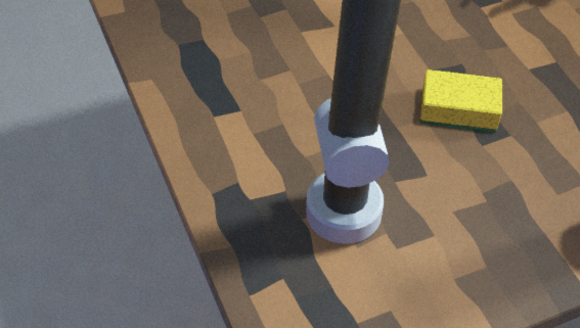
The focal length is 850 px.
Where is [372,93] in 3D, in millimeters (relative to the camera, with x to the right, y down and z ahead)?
(80, -68, 816)

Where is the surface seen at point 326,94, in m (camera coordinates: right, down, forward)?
(0.049, -0.092, 1.132)

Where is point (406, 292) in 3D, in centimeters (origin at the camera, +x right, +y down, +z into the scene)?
(12.9, 14.3, 93.6)

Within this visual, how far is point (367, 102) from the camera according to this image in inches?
32.43

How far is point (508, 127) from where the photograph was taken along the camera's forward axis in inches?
43.20

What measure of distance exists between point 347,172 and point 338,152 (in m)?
0.04

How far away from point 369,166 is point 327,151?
4.7 cm

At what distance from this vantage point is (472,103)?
1.07 m

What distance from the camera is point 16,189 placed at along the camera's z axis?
2023 millimetres

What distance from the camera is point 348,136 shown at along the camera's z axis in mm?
861

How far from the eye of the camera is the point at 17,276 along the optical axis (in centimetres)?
187.0

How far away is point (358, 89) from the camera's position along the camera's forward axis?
80.9 centimetres

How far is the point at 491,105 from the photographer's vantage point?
42.06 inches

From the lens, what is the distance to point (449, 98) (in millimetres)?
1076
